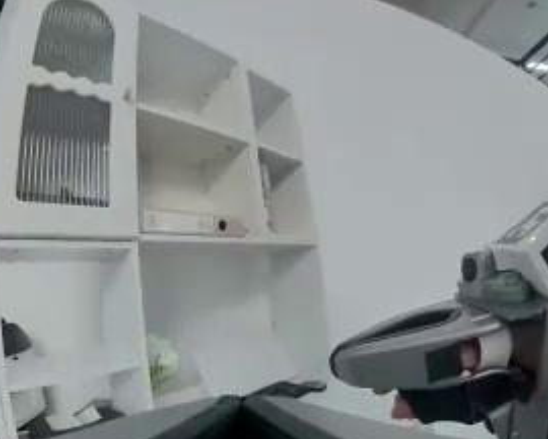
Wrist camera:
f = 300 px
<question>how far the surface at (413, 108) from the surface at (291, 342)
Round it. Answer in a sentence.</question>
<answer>The surface at (413, 108) and the surface at (291, 342) are 1.2 metres apart.</answer>
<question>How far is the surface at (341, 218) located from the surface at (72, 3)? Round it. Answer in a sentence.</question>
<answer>Between the surface at (341, 218) and the surface at (72, 3), the distance is 1.0 metres.</answer>
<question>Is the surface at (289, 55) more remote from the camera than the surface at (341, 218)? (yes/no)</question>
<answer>Yes</answer>
